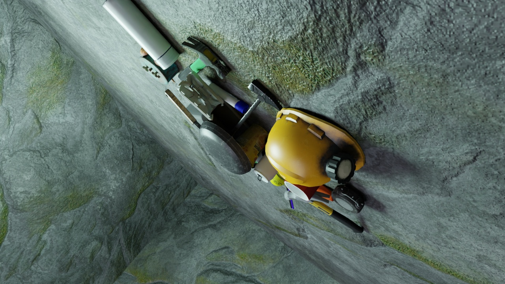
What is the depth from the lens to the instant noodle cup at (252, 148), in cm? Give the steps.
Edges: (244, 153), (267, 132)
Real size parallel to the image plane: about 9.3 cm
Apparent size = sqrt((267 - 244)^2 + (153 - 132)^2) = 31 px
Focal length: about 360 px
Depth = focal length * real size / apparent size = 360 * 9.3 / 31 = 108.0 cm
